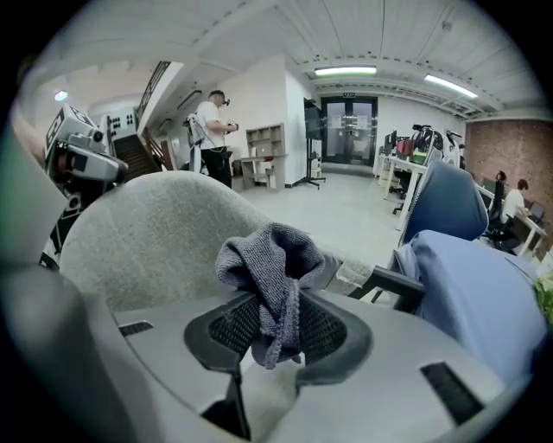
Work out which of the spot at pixel (245, 138) and the spot at pixel (192, 268) is closer to the camera.
spot at pixel (192, 268)
So how far is the spot at pixel (295, 149) from the spot at pixel (192, 234)? Give it in feet. Number only.
9.8
What's the camera's distance to the spot at pixel (192, 234)? Give it in feet. Number only.
0.5
Between the spot at pixel (380, 220) and the spot at pixel (245, 138), how far is it? Give it in feet. Number only.
10.2
Distance, the spot at pixel (175, 194) to the spot at pixel (192, 268)? Give it in feet. Number only.
0.3
how much further back is the spot at pixel (295, 149) compared to the spot at pixel (380, 220)
Give it in feet. Number only.
3.8
what depth is the spot at pixel (371, 129) at
Give it in feet. Number only.
10.3
What's the camera depth reading for the spot at pixel (175, 194)? Give it in feet. Number only.
0.5
